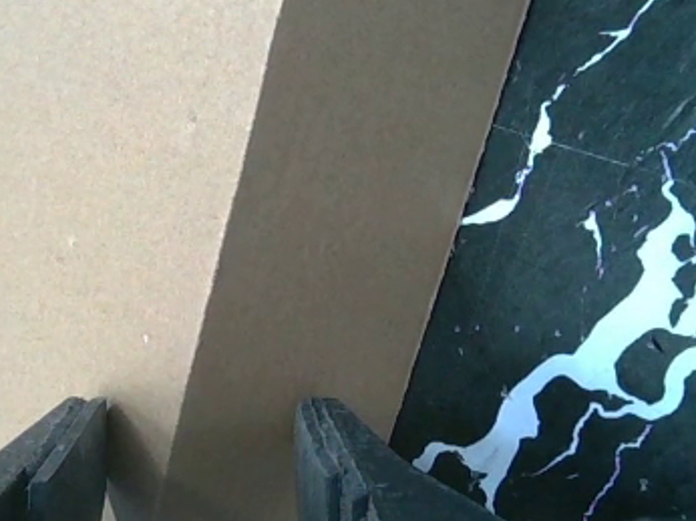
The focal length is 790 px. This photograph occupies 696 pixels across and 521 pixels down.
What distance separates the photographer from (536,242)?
6.13 inches

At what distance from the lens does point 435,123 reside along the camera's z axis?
0.491 feet

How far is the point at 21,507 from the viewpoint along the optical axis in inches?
3.56

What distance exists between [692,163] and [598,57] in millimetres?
27

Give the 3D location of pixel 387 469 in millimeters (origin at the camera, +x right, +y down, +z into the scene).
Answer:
(5, 26, 98)

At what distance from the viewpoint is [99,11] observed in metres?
0.147

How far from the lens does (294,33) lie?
0.121 m

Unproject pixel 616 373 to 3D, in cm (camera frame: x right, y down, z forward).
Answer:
(4.6, 2.0, 14.4)

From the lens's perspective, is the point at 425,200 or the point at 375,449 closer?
the point at 375,449

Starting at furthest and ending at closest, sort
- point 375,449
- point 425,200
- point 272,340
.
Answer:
1. point 425,200
2. point 272,340
3. point 375,449

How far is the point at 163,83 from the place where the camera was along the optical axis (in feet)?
0.436

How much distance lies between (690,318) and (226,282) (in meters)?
0.076

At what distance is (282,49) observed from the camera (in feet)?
0.394

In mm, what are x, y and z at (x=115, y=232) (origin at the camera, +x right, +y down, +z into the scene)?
(-42, -5, 140)

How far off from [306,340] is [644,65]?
0.245 ft

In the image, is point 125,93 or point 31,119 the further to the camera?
point 31,119

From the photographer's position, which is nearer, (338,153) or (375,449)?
(375,449)

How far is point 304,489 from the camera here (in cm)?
12.3

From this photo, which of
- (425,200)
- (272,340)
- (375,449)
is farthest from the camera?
(425,200)

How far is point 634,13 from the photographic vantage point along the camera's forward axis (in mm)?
148

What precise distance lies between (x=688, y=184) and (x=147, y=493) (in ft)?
0.341

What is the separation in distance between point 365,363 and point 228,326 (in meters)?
0.036
